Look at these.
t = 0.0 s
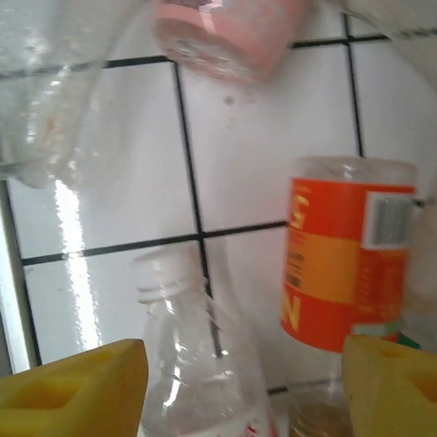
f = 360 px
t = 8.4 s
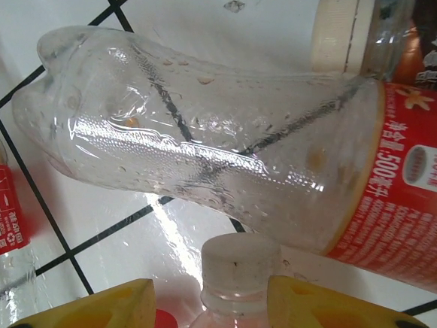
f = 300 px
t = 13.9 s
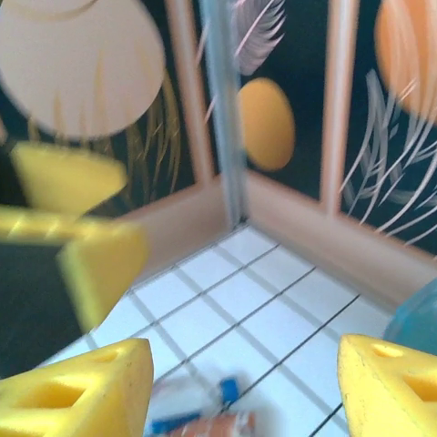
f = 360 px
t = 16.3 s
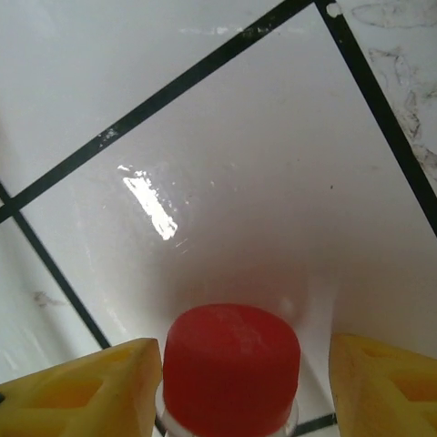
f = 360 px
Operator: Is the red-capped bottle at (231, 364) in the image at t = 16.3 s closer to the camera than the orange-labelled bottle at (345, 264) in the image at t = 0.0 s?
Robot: Yes
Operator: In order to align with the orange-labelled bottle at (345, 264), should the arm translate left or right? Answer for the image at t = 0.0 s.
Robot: right
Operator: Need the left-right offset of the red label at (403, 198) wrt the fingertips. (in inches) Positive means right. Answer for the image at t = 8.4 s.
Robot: 1.9
